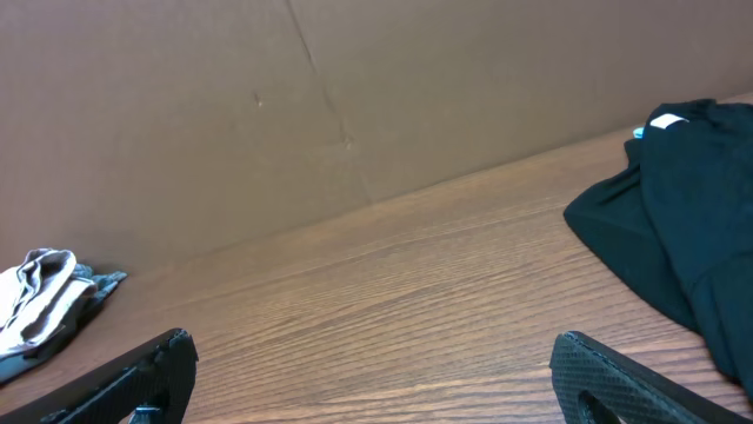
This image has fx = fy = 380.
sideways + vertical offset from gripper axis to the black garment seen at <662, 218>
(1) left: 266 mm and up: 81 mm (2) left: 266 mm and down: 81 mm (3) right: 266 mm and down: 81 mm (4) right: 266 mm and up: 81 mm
3
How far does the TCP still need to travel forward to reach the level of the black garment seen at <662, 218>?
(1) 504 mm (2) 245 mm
2
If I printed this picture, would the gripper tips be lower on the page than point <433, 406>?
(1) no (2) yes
1
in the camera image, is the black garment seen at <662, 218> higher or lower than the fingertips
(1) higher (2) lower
1
